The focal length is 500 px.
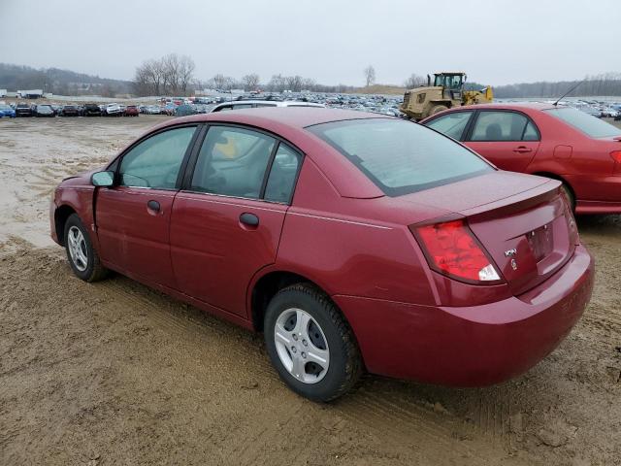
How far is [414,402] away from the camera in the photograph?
277 centimetres

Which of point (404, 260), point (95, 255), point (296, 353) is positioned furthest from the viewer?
point (95, 255)

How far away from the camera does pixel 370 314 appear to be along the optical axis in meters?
2.31

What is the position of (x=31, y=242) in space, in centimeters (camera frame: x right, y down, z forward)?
(-331, 11, 592)

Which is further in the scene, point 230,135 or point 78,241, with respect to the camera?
point 78,241

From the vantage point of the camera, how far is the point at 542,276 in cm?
240

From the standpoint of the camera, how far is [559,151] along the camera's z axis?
5.64m

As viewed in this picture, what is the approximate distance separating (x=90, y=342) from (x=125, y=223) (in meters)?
0.88

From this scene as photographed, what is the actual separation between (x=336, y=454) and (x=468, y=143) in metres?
5.05

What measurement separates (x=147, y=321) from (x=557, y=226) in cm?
287

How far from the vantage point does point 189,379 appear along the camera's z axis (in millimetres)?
3023

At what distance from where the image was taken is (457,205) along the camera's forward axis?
2309 mm

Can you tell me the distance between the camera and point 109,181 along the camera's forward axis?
3807mm

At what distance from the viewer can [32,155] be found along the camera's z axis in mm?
15516

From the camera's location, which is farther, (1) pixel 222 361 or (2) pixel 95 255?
(2) pixel 95 255

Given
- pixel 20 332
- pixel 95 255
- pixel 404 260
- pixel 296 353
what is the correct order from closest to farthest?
pixel 404 260 → pixel 296 353 → pixel 20 332 → pixel 95 255

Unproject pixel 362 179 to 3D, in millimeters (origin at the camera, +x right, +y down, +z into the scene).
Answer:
(262, -272, 2520)

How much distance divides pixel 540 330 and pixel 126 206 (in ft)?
9.39

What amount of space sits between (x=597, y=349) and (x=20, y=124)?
41081mm

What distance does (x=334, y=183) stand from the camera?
2512 millimetres

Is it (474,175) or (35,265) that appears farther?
(35,265)

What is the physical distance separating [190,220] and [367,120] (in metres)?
1.32

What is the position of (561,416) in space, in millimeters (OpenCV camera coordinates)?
(1307, 958, 2602)
